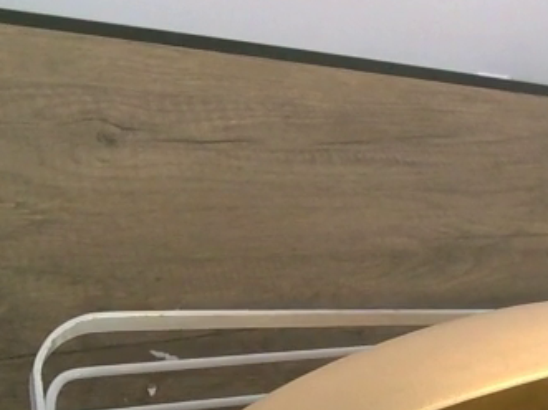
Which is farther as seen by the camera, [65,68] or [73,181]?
[65,68]

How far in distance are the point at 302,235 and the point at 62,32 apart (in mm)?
209

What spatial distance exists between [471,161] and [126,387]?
359mm

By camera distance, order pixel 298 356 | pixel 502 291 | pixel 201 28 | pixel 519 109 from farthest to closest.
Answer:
pixel 519 109 → pixel 201 28 → pixel 502 291 → pixel 298 356

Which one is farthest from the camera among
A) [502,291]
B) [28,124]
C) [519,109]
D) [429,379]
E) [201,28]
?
[519,109]

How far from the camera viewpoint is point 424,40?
24.52 inches

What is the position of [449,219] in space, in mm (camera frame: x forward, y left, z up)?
(490, -133, -11)

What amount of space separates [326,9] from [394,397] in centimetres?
45.8

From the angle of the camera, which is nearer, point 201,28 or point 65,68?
point 65,68

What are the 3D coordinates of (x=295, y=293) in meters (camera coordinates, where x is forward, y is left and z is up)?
(0.386, -0.013, -0.053)

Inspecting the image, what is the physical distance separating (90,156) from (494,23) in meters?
0.431

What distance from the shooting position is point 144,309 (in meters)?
0.338

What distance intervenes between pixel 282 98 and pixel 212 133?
0.078 m

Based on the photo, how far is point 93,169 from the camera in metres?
0.380

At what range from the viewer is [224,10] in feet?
1.710

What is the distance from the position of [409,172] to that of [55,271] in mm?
283

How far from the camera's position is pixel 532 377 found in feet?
0.469

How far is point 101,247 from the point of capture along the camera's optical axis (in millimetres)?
351

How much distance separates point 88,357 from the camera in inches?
12.22

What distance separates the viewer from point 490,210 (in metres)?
0.519

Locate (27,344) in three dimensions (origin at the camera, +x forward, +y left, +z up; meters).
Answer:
(0.301, 0.116, -0.066)

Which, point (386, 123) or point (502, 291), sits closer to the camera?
point (502, 291)

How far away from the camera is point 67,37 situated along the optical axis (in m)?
0.438
